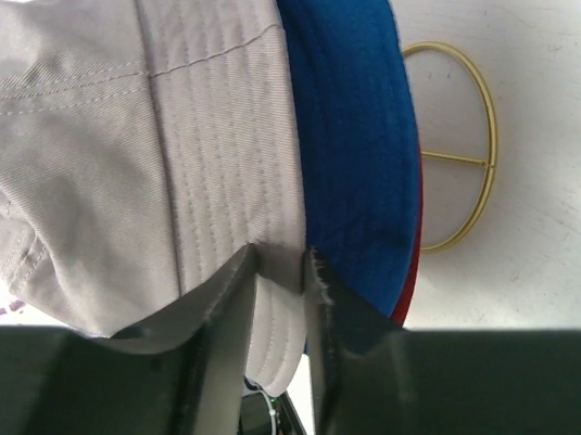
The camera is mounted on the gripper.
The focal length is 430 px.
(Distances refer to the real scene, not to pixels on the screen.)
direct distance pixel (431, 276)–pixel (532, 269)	79 mm
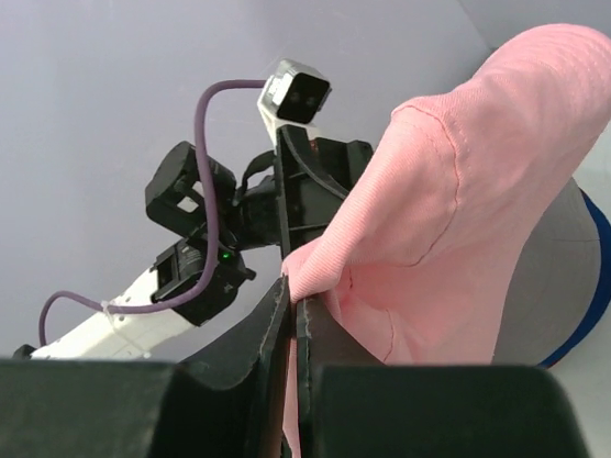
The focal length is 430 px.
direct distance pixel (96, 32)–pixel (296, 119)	385 mm
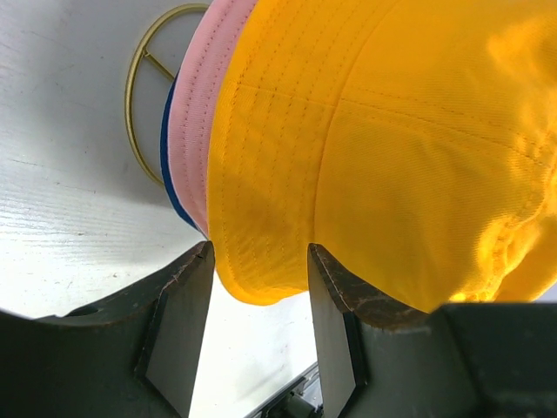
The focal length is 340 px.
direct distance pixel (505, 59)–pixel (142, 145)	212 mm
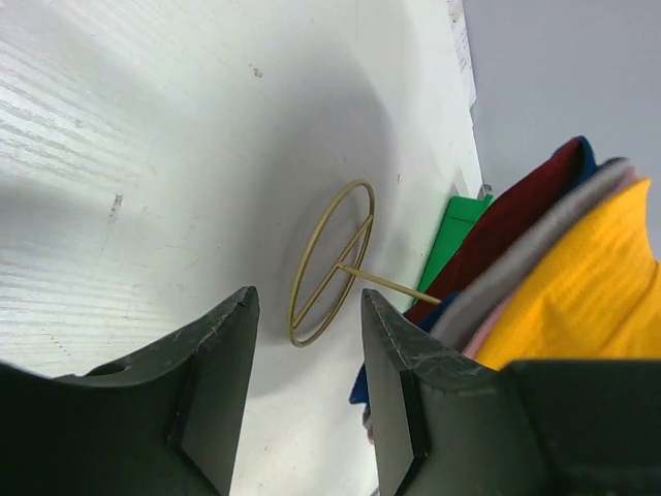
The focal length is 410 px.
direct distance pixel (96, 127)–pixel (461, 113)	515 mm
